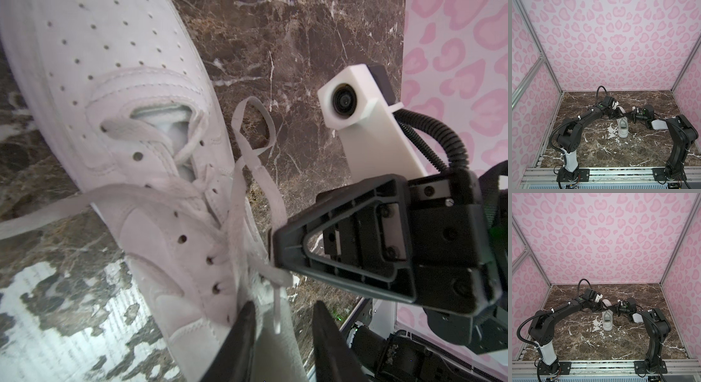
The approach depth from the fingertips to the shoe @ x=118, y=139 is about 29 mm.
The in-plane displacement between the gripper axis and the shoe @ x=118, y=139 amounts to 68 mm left and 65 mm up.
